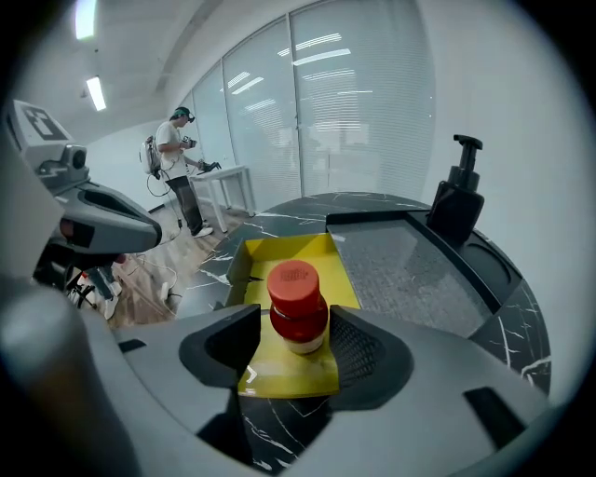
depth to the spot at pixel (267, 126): 1.245 metres.
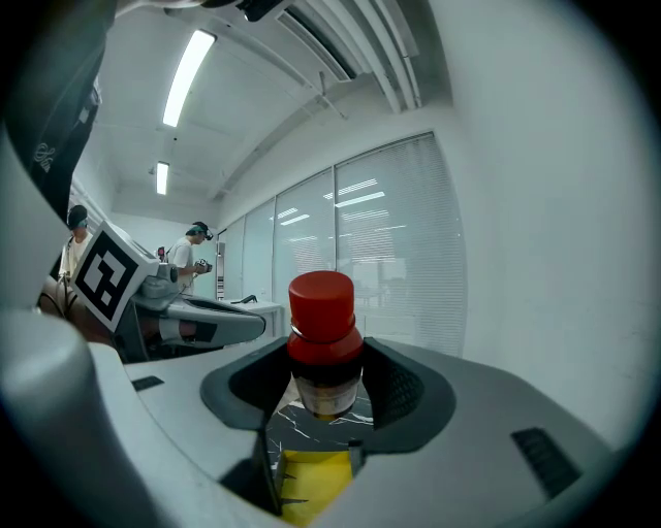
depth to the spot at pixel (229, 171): 2.471 metres.
